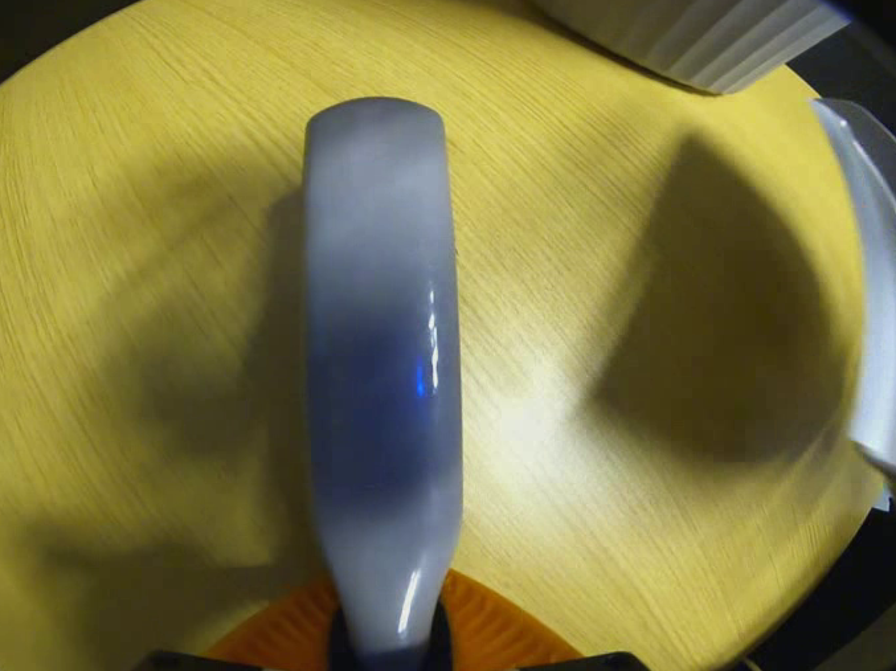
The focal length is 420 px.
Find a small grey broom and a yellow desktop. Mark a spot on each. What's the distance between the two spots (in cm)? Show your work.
Small grey broom: at (381, 354), depth ~ 8.7 cm
Yellow desktop: at (78, 327), depth ~ 13.6 cm
Offset across the image ~ 12.6 cm
Depth offset = 13.6 - 8.7 = 4.9 cm
Total distance = sqrt(offset across the image**2 + depth offset**2) = sqrt(12.6**2 + 4.9**2) = 13.5 cm
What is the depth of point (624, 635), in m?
0.150
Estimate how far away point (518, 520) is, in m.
0.147
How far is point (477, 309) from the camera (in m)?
0.146
